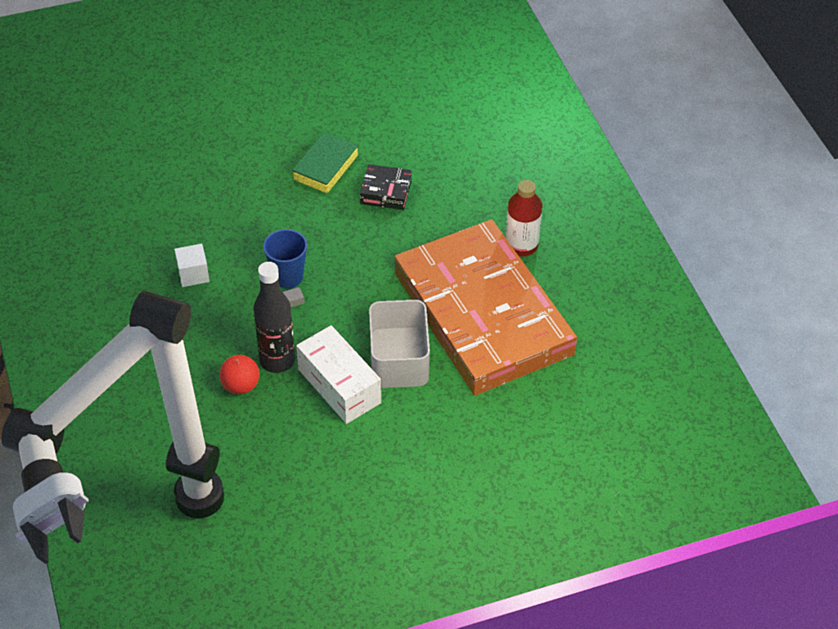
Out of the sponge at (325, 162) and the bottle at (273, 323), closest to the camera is the bottle.
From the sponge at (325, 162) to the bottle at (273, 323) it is 0.48 m.
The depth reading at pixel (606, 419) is 2.53 m.
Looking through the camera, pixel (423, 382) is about 2.57 m away.
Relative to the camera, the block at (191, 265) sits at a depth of 2.67 m.
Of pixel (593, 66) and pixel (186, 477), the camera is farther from pixel (593, 66).
